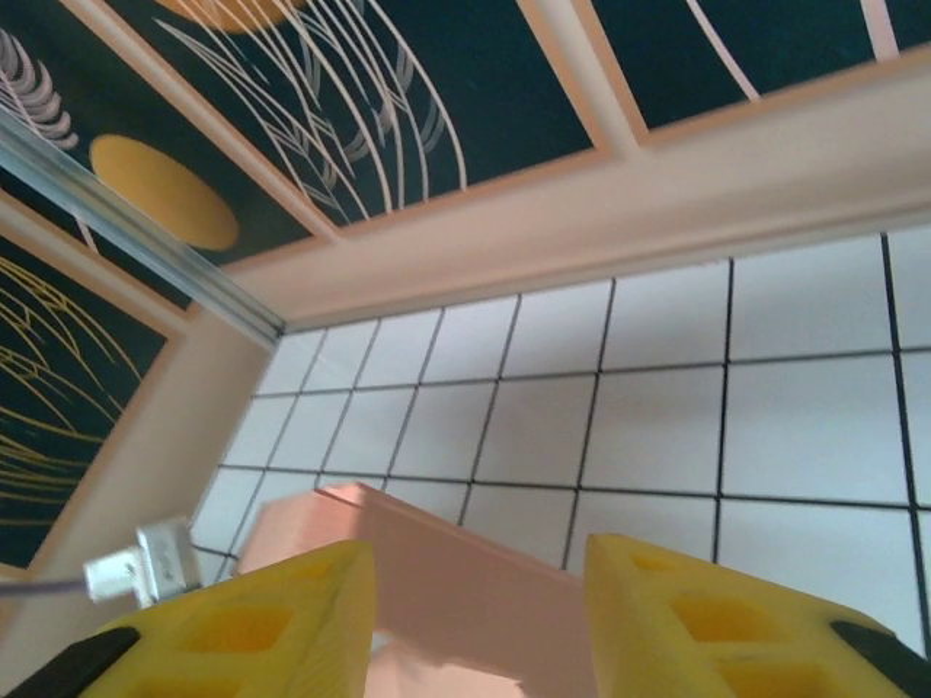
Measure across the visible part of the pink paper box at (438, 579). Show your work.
Actual span ~ 3.9 cm
Edge pixels: (409, 646), (460, 529)
Apparent span = sqrt((460 - 409)**2 + (646 - 529)**2) = 128 px
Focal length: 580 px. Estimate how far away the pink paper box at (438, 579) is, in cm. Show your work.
Depth = focal length * actual span / apparent span = 580 * 3.9 / 128 = 17.7 cm
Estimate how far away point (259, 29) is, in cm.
44.3
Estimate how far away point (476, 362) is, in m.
0.56
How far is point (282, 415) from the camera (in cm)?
71.1
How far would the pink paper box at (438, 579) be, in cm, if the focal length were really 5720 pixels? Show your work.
Depth = focal length * actual span / apparent span = 5720 * 3.9 / 128 = 174.3 cm
